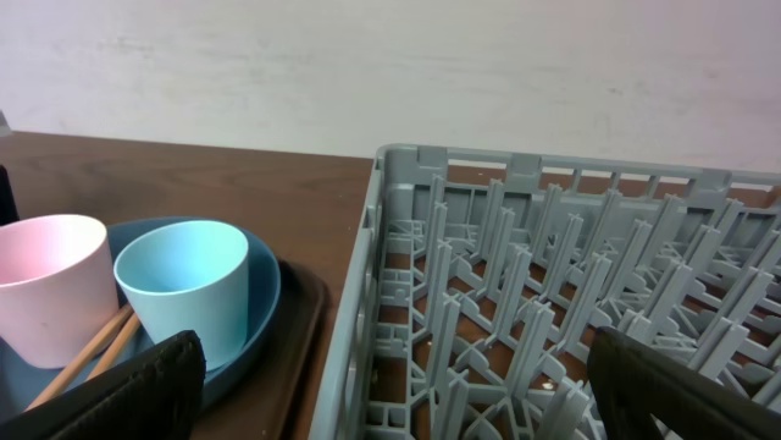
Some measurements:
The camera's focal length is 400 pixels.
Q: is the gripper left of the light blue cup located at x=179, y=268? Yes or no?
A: No.
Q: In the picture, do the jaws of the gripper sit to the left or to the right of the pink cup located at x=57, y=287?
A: Right.
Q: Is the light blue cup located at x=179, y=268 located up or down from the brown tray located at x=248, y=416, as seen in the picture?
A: Up.
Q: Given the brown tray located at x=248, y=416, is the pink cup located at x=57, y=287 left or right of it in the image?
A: Left.
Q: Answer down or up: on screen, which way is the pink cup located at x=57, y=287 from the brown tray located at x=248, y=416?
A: Up.
